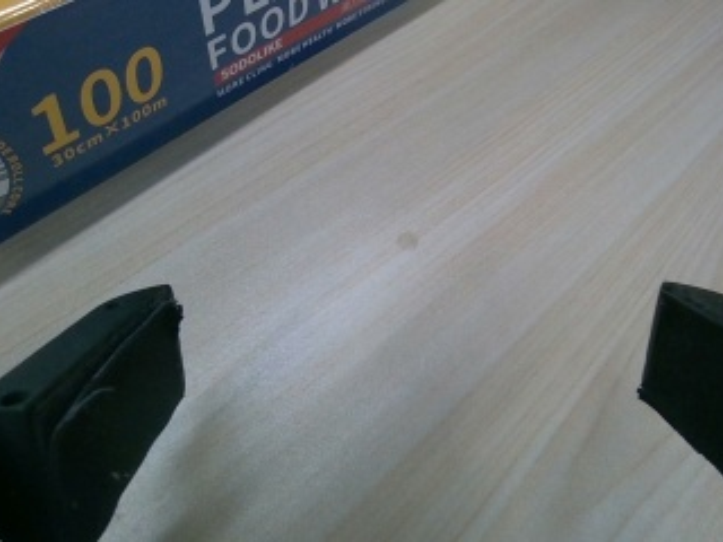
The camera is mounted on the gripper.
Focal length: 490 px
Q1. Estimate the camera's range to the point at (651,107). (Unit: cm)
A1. Roughly 19.0 cm

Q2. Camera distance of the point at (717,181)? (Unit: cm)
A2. Roughly 17.7 cm

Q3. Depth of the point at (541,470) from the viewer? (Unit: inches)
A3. Roughly 4.9 in

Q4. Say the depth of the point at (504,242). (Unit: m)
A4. Roughly 0.152 m

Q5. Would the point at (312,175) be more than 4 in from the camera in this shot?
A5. Yes

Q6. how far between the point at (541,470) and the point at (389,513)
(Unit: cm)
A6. Roughly 4.0 cm

